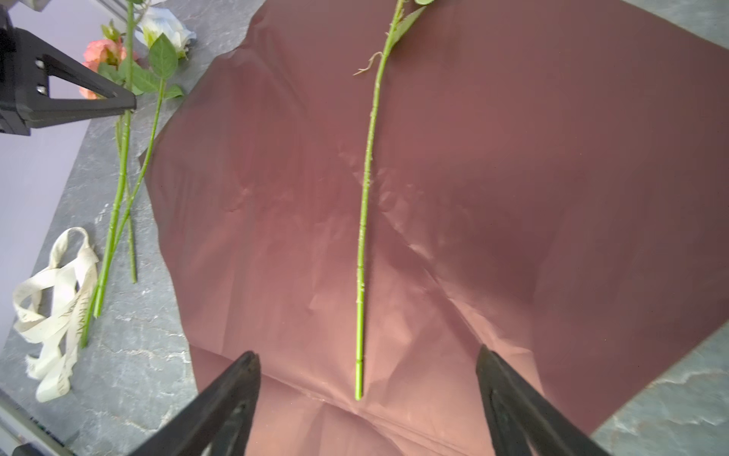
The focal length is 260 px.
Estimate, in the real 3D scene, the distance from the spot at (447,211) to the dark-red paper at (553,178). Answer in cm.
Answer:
Between the spot at (447,211) and the dark-red paper at (553,178), the distance is 8.5 cm.
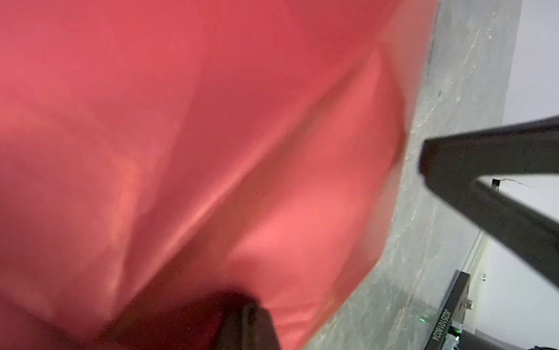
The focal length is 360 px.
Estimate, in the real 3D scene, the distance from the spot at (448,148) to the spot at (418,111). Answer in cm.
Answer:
Between the spot at (448,148) and the spot at (418,111), the distance is 7.8 cm.
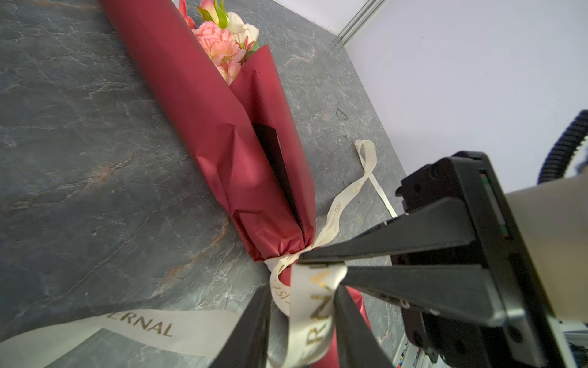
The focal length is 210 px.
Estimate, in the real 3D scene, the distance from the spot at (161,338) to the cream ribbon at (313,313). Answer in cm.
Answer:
Between the spot at (161,338) and the cream ribbon at (313,313), the distance is 14.2 cm.
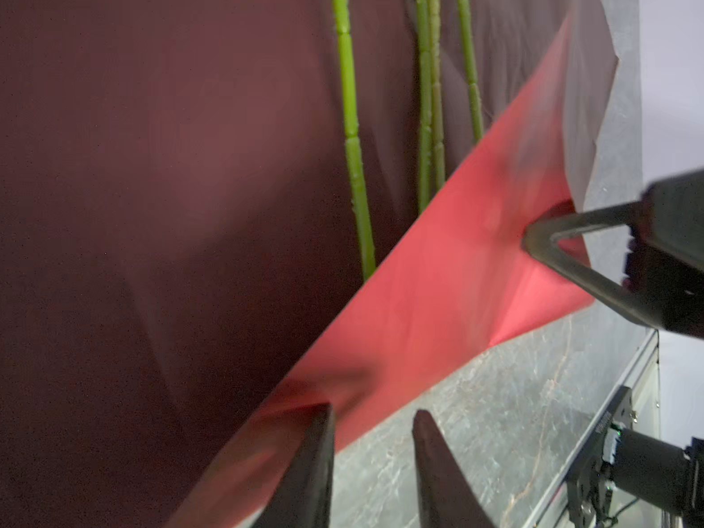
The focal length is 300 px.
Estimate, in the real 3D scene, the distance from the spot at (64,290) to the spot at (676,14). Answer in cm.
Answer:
Between the spot at (64,290) and the spot at (676,14), the distance is 69.2 cm.
